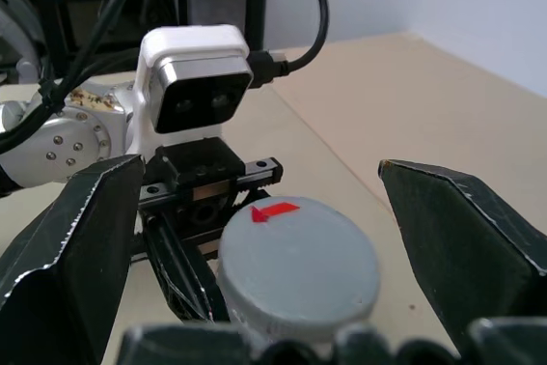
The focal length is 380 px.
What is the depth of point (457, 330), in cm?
7.2
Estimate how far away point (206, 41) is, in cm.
16.0
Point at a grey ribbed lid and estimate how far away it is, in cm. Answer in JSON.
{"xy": [299, 275], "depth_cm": 10.3}
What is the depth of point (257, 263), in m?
0.107
